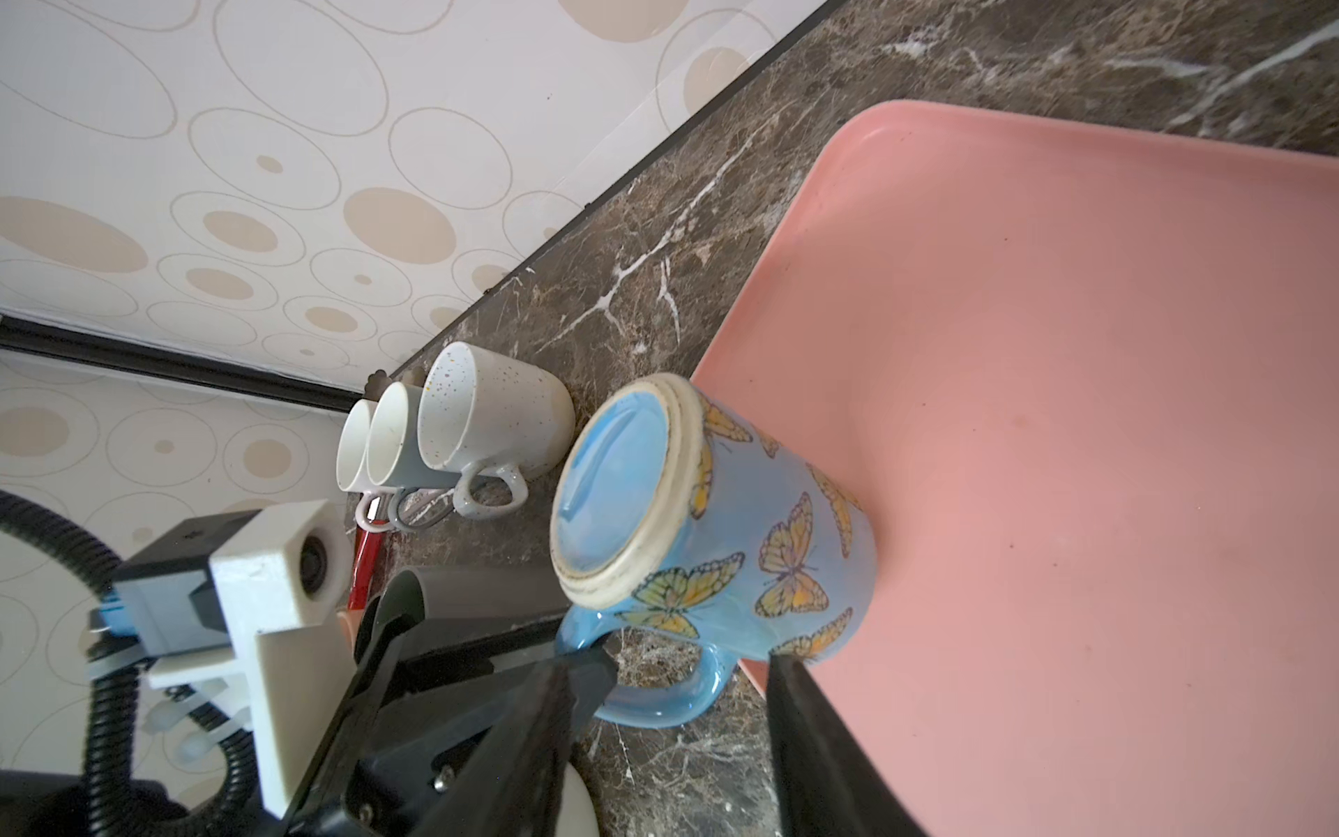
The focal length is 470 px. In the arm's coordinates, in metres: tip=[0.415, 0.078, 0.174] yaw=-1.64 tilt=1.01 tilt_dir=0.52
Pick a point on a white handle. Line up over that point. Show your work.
White handle: at (471, 510)
Where the gripper would land: (899, 621)
Gap right in the picture: about -0.242 m
Gap up in the picture: about 0.059 m
Picture right, in the arm's axes = (cos(yaw), sin(yaw)) = (cos(-1.64), sin(-1.64)) = (-0.069, -0.998)
Picture up, in the arm's axes = (-sin(yaw), cos(yaw)) = (0.998, -0.069)
Move = gap right * picture right + gap up * picture up = -0.242 * (-0.069, -0.998) + 0.059 * (0.998, -0.069) = (0.076, 0.237) m
Goal = tip + move = (0.415, 0.078) + (0.076, 0.237) = (0.491, 0.315) m
Length of the move = sqrt(0.076^2 + 0.237^2) = 0.249 m
Lined up before moving (within 0.02 m)? 0.249 >= 0.02, so no
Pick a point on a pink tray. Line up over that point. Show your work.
Pink tray: at (1029, 326)
Where the gripper would land: (899, 621)
Gap right in the picture: about 0.068 m
Gap up in the picture: about 0.111 m
Picture right, in the arm's axes = (cos(yaw), sin(yaw)) = (cos(-1.64), sin(-1.64)) = (-0.069, -0.998)
Picture up, in the arm's axes = (-sin(yaw), cos(yaw)) = (0.998, -0.069)
Move = gap right * picture right + gap up * picture up = 0.068 * (-0.069, -0.998) + 0.111 * (0.998, -0.069) = (0.106, -0.076) m
Goal = tip + move = (0.415, 0.078) + (0.106, -0.076) = (0.521, 0.002) m
Length of the move = sqrt(0.106^2 + (-0.076)^2) = 0.130 m
Lined up before moving (within 0.02 m)? 0.130 >= 0.02, so no
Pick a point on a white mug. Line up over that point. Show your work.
White mug: at (397, 469)
Where the gripper would land: (899, 621)
Gap right in the picture: about -0.327 m
Gap up in the picture: about 0.096 m
Picture right, in the arm's axes = (cos(yaw), sin(yaw)) = (cos(-1.64), sin(-1.64)) = (-0.069, -0.998)
Picture up, in the arm's axes = (-sin(yaw), cos(yaw)) = (0.998, -0.069)
Move = gap right * picture right + gap up * picture up = -0.327 * (-0.069, -0.998) + 0.096 * (0.998, -0.069) = (0.118, 0.320) m
Goal = tip + move = (0.415, 0.078) + (0.118, 0.320) = (0.533, 0.398) m
Length of the move = sqrt(0.118^2 + 0.320^2) = 0.341 m
Lined up before moving (within 0.02 m)? 0.341 >= 0.02, so no
